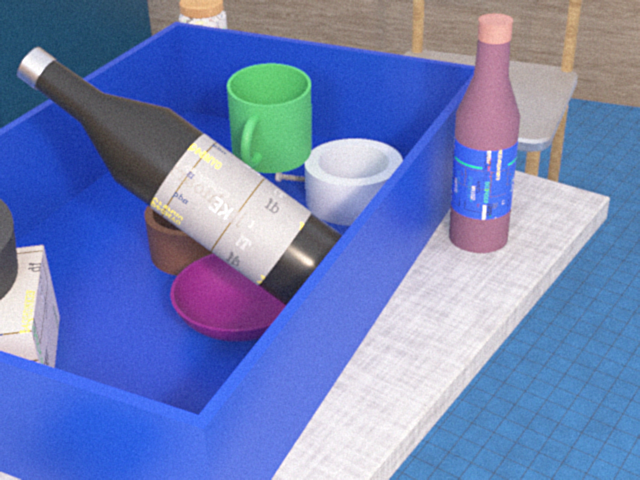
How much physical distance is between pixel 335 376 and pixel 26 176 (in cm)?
40.6

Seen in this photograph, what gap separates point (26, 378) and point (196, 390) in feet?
0.58

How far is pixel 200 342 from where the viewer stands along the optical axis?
819 mm

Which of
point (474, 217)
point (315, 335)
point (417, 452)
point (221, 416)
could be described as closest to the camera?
point (221, 416)

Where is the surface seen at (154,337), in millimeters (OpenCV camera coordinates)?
(-147, 87, 826)

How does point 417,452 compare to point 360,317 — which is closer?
point 360,317

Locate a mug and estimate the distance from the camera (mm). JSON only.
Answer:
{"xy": [270, 126], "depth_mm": 940}

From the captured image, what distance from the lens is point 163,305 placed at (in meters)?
0.87

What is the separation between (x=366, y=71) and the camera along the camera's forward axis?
1073 millimetres

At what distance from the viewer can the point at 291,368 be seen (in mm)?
677

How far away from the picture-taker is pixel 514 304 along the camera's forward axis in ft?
2.81

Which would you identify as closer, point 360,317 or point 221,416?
point 221,416

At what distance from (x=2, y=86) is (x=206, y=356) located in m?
2.43

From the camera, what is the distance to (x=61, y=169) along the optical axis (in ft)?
3.30

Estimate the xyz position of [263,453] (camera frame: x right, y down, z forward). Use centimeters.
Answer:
(-4.0, 15.2, 66.3)

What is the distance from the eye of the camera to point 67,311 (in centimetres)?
86.2

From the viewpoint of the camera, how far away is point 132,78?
1.09 metres

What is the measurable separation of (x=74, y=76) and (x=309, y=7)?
275.0 centimetres
